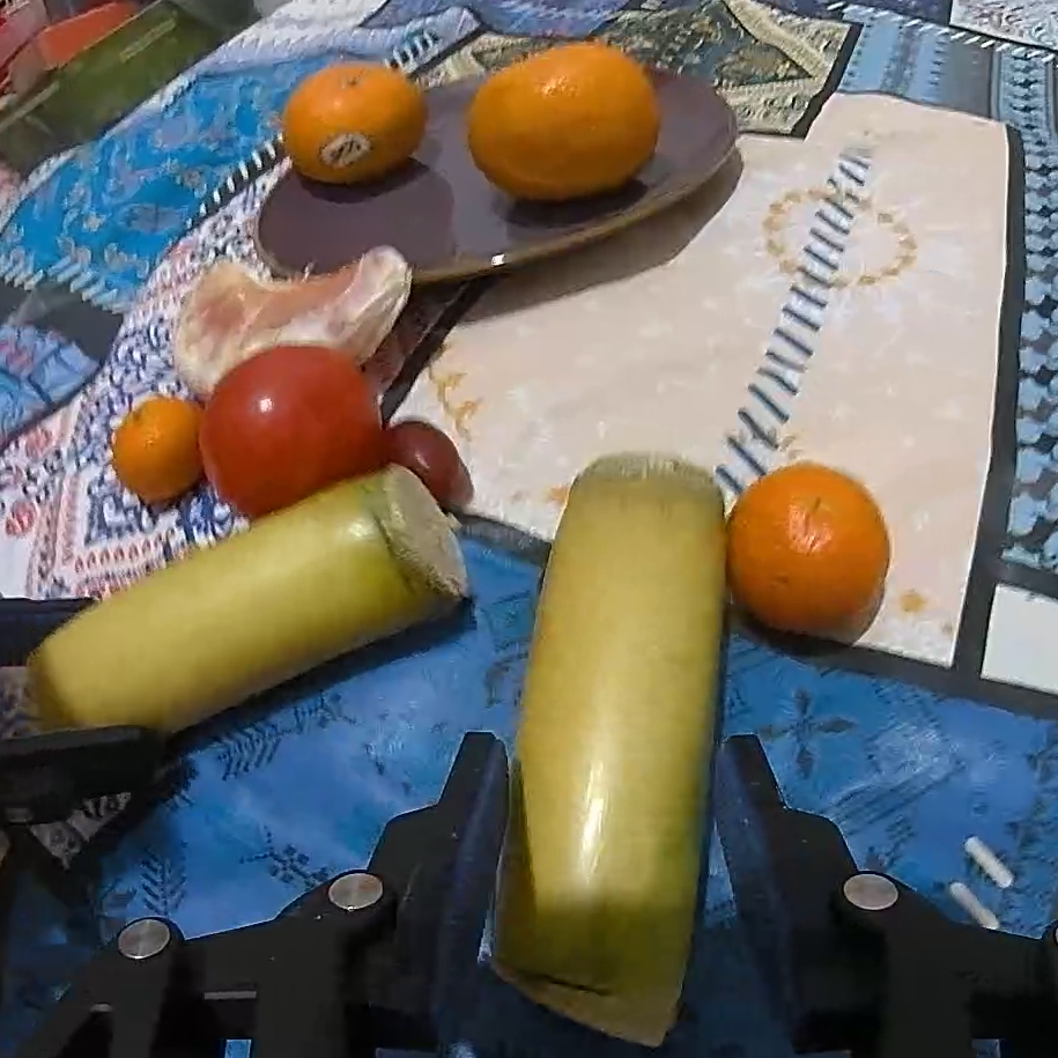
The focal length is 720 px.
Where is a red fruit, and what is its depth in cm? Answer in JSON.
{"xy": [294, 421], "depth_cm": 15.1}
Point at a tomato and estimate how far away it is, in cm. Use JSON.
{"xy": [416, 446], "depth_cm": 17.0}
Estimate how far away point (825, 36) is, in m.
0.31
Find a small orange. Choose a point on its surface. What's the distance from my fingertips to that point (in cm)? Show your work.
Where the fingertips would meet: pixel (611, 782), depth ≈ 12.9 cm
Small orange: pixel (808, 541), depth ≈ 14.0 cm
Ahead = object depth - fingertip depth = 14.0 - 12.9 = 1.1 cm
Right of the fingertips ≈ 4.0 cm
Down from the fingertips ≈ -4.5 cm
Distance = √(ahead² + right² + down²) = √(1.1² + 4.0² + (-4.5)²) = 6.1 cm
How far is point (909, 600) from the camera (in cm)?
15.5
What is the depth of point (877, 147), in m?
0.24
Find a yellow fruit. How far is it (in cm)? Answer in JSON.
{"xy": [564, 124], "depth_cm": 19.0}
